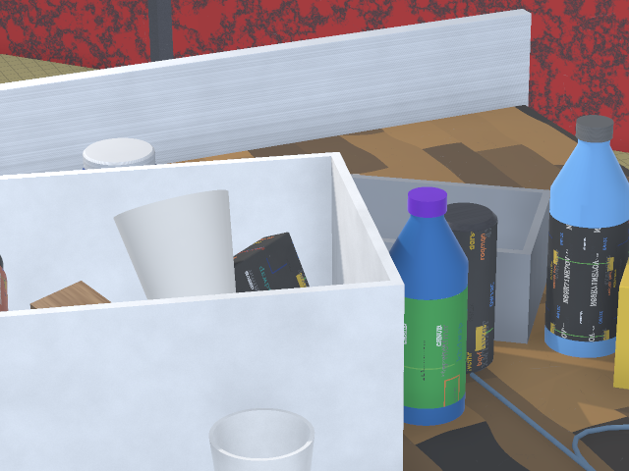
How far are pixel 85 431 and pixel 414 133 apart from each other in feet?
2.729

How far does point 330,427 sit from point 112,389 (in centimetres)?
16.0

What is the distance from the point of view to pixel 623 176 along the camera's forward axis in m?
1.538

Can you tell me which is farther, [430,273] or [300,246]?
[300,246]

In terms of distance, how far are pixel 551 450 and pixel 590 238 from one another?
0.631 ft

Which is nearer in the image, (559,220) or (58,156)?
(559,220)

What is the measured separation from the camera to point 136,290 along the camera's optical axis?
156.0cm

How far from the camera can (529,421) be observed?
1473 millimetres

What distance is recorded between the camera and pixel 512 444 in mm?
1446

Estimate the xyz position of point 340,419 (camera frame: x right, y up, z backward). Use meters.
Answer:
(0.019, -0.131, -1.348)

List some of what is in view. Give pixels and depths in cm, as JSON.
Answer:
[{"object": "bottle", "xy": [432, 311], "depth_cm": 143.5}]

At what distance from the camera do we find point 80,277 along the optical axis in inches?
60.89

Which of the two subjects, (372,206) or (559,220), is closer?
(559,220)

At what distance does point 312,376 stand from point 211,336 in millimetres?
79

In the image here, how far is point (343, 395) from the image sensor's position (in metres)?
1.341

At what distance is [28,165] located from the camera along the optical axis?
6.381 feet

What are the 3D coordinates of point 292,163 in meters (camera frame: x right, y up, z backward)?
(-0.018, 0.059, -1.537)

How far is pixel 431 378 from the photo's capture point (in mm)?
1458
